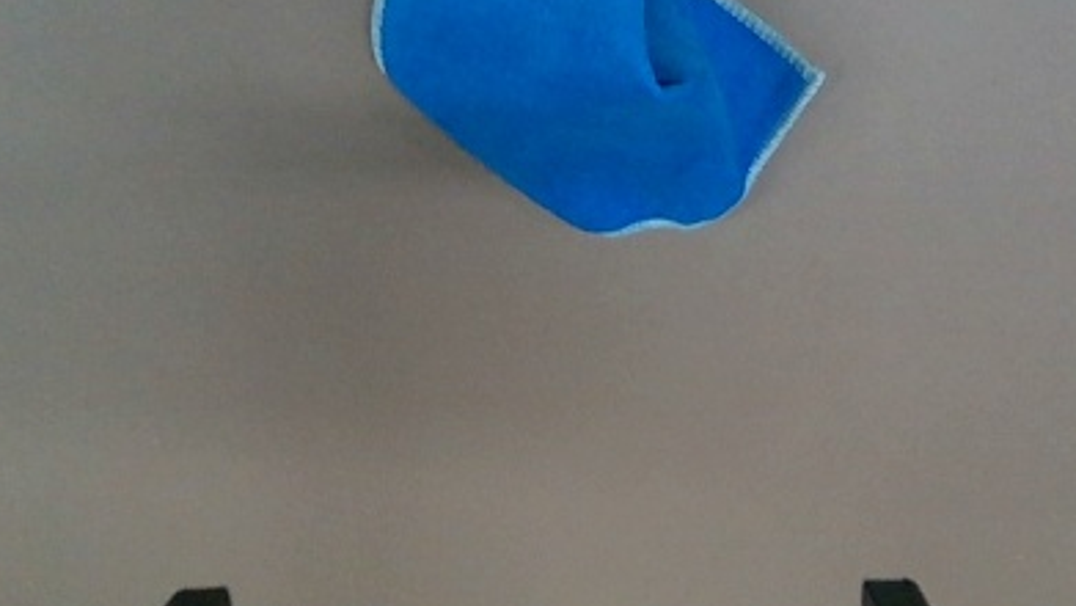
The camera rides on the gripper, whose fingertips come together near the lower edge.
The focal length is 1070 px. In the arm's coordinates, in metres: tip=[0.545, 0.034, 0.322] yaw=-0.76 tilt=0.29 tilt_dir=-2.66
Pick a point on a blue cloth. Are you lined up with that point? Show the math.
Blue cloth: pixel (626, 95)
Going straight down, the gripper lands at: (648, 118)
Gap right in the picture ~ -0.008 m
Gap up in the picture ~ 0.011 m
Picture right, in the arm's axes = (cos(yaw), sin(yaw)) = (cos(-0.76), sin(-0.76)) = (0.725, -0.689)
Picture up, in the arm's axes = (-sin(yaw), cos(yaw)) = (0.689, 0.725)
Move = gap right * picture right + gap up * picture up = -0.008 * (0.725, -0.689) + 0.011 * (0.689, 0.725) = (0.002, 0.013) m
New position = tip + move = (0.545, 0.034) + (0.002, 0.013) = (0.547, 0.047) m
Length of the move = sqrt(0.002**2 + 0.013**2) = 0.013 m
Lined up (within 0.02 m)? 0.013 < 0.02, so yes
